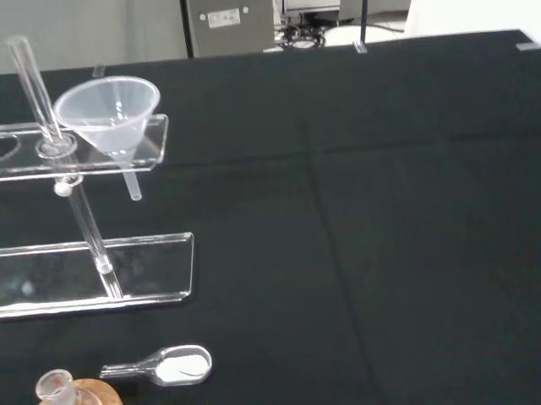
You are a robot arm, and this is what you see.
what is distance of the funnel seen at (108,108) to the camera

The depth is 19 in.

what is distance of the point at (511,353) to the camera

The depth is 20 in.

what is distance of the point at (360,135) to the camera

The depth is 31 in.

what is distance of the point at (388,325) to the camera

The depth is 21 in.

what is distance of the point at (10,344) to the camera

The depth is 21 in.

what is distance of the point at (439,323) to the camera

The depth is 21 in.

